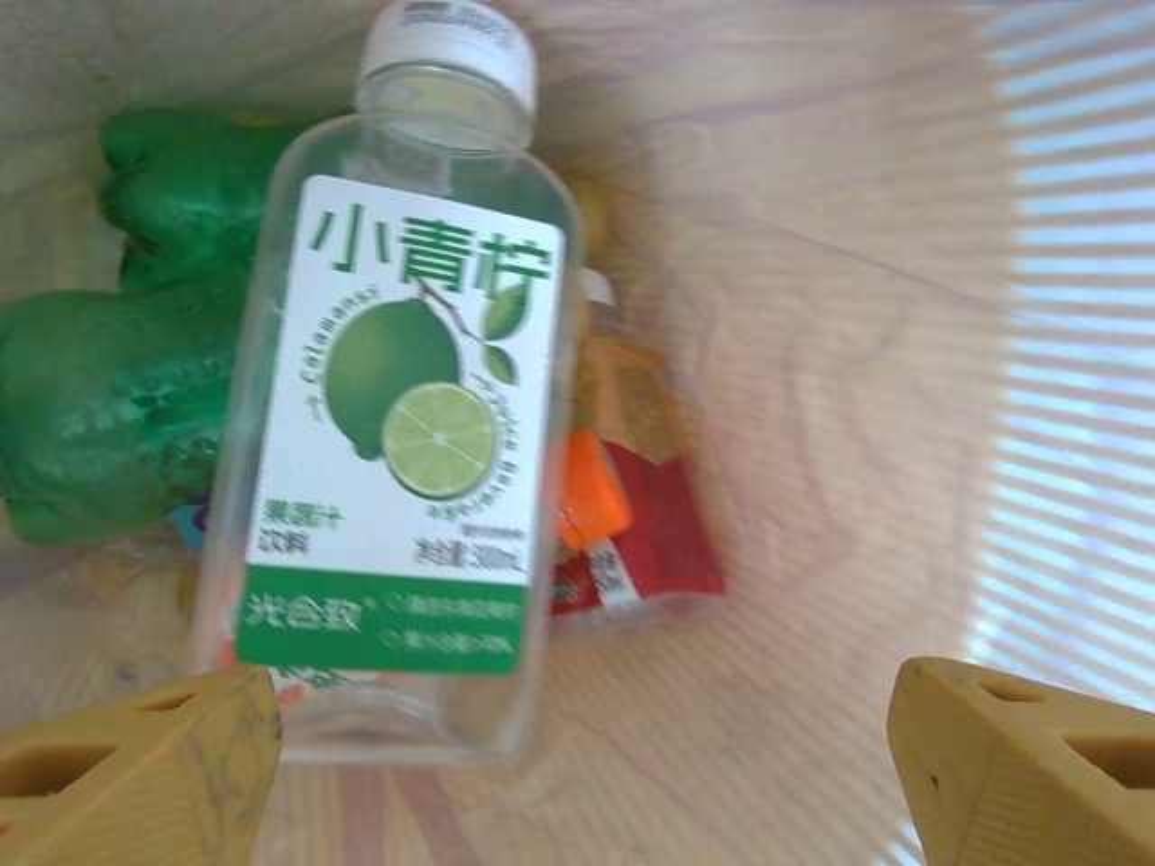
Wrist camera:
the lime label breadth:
2.0 inches
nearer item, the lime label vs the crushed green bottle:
The lime label
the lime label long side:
3.6 inches
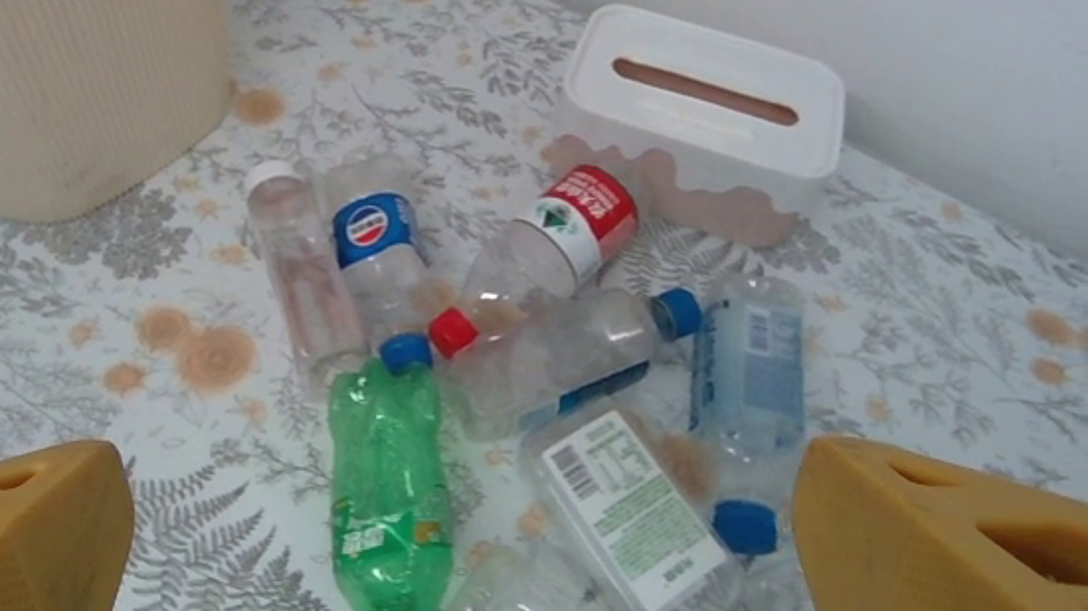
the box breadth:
7.3 inches
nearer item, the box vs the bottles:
The bottles
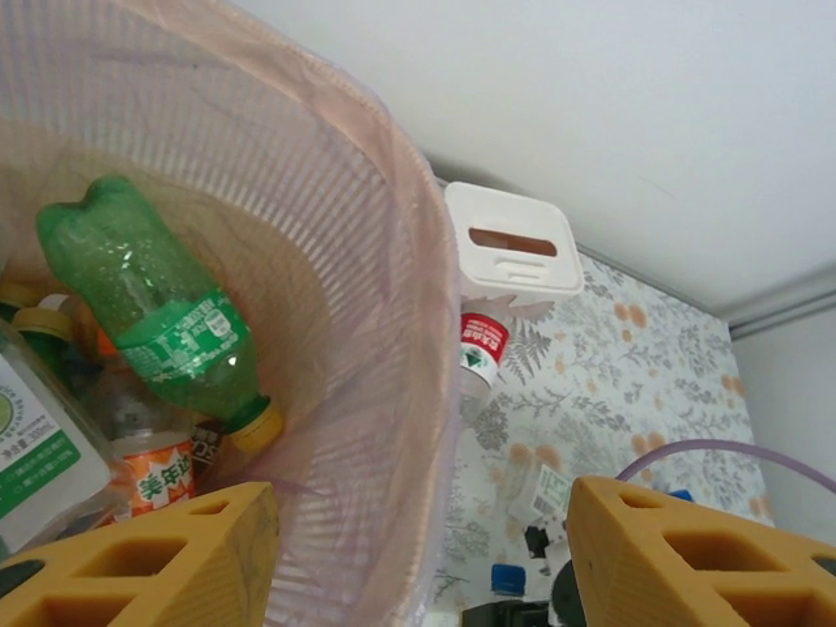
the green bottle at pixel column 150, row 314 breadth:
2.2 inches
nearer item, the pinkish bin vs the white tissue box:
The pinkish bin
